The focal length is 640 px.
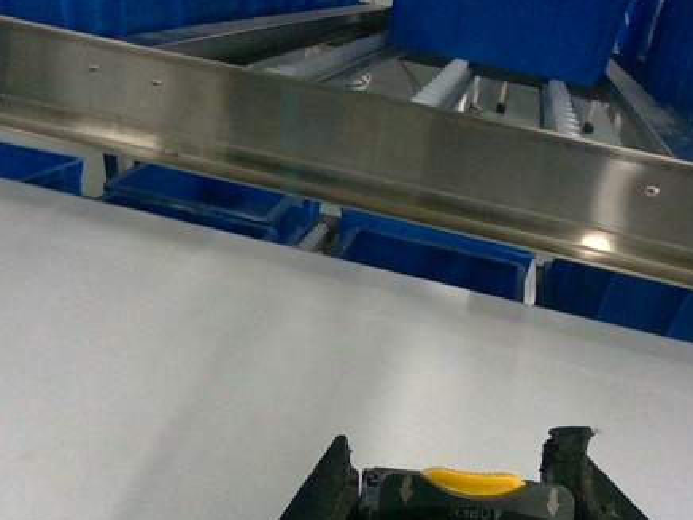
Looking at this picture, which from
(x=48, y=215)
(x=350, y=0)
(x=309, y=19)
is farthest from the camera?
(x=350, y=0)

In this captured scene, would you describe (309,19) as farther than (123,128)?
Yes

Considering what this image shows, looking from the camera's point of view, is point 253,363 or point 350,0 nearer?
point 253,363

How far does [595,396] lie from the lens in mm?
506

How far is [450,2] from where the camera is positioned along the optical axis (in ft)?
3.06

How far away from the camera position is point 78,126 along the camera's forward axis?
592 mm

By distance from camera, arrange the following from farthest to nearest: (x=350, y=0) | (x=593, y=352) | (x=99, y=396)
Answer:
(x=350, y=0) → (x=593, y=352) → (x=99, y=396)

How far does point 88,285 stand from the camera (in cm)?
56.8

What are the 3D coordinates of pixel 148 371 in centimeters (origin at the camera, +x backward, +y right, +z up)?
(-48.8, -14.8, -8.4)

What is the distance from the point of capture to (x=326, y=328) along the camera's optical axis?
54.6cm

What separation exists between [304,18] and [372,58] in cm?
10.8

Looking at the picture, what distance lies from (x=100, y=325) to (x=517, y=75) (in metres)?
0.70

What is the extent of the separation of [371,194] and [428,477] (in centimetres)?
47.2

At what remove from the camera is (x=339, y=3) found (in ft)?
3.96

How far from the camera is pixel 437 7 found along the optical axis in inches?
37.00

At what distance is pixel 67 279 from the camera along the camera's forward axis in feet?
1.88

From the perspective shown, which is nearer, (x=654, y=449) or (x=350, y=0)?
(x=654, y=449)

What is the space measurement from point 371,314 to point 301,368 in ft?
0.30

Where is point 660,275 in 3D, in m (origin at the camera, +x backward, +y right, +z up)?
(-0.507, 0.256, -0.013)

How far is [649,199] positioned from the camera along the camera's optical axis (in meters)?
0.48

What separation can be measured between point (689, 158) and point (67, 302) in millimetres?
521

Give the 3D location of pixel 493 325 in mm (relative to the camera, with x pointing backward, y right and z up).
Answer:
(-568, 132, -59)

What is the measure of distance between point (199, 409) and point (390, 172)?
0.781ft
